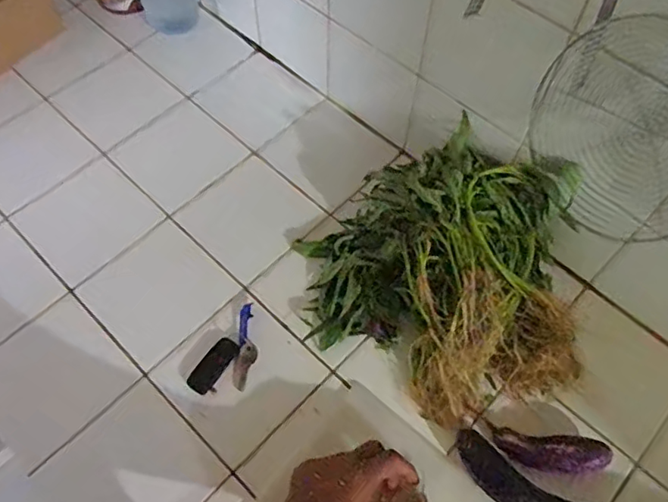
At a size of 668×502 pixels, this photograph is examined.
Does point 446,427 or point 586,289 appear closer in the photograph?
point 446,427

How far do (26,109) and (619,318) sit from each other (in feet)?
2.905

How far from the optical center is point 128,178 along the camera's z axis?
32.15 inches

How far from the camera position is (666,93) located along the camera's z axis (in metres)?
0.490

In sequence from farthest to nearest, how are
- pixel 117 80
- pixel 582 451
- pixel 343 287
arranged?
pixel 117 80
pixel 343 287
pixel 582 451

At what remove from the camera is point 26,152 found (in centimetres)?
89.0

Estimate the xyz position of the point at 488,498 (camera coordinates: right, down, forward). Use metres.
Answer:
(0.164, 0.263, 0.606)

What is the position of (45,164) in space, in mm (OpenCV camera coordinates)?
(-467, -139, 919)

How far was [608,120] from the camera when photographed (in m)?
0.531

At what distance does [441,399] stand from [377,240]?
0.201 meters

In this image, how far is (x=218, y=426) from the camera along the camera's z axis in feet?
2.101

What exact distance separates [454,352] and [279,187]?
1.241 ft

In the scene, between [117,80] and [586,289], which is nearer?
[586,289]

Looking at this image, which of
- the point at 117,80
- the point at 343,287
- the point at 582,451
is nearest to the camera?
the point at 582,451

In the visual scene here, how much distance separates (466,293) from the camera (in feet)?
2.018

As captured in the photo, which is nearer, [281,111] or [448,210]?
[448,210]

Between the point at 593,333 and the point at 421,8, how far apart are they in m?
0.441

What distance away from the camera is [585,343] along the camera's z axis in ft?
2.289

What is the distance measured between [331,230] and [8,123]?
51.9 centimetres

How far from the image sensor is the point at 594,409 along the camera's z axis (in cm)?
65.7

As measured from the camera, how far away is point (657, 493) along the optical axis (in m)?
0.603

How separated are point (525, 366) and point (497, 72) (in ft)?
1.109

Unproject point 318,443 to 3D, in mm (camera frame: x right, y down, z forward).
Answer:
(-17, 215, 634)
